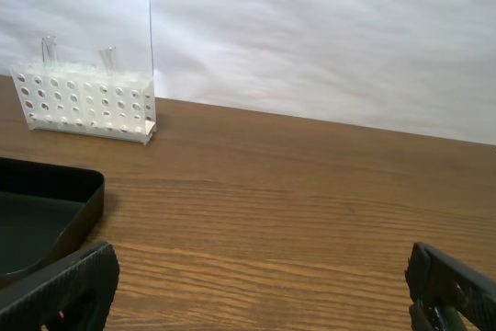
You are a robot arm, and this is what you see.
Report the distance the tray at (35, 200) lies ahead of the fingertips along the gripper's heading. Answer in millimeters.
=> Only counting the approach direction, the tray at (35, 200) is forward of the fingertip plane by 168 millimeters.
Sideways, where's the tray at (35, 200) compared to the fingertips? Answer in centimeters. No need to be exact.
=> The horizontal offset in the image from the tool tip to the tray at (35, 200) is 26 centimeters to the left.
